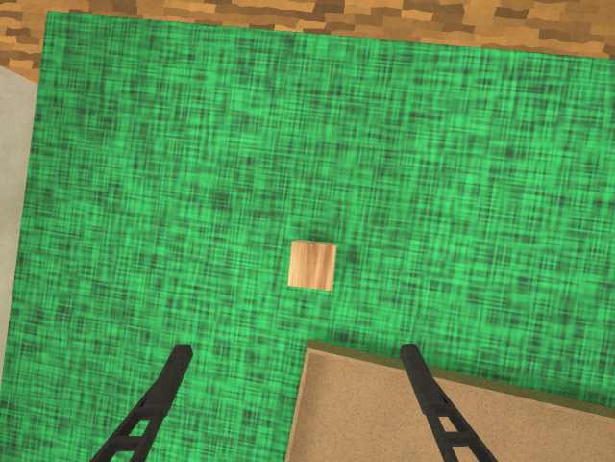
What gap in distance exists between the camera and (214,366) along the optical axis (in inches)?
6.56

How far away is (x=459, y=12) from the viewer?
0.809 meters

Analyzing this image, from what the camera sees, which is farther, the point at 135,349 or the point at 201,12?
the point at 201,12

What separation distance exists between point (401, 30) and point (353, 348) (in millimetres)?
1012

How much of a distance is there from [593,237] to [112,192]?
0.296m

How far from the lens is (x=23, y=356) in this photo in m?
0.177

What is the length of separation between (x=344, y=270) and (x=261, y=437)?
0.390 feet

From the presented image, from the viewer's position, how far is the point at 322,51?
0.160 metres

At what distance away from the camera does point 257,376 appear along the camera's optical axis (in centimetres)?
16.4

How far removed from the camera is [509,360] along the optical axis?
152 millimetres

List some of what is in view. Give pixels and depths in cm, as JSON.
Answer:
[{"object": "block", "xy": [311, 265], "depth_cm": 13.7}]

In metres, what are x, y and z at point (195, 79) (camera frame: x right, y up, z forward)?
(-0.072, 0.098, 0.166)

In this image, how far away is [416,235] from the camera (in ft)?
0.511

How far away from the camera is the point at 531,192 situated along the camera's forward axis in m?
0.150

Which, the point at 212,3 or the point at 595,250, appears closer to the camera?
the point at 595,250

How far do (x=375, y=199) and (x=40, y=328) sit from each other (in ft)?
0.789

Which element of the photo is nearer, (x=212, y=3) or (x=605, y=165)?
(x=605, y=165)

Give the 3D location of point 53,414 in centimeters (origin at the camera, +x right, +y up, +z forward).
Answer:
(-17.4, -12.5, 17.6)
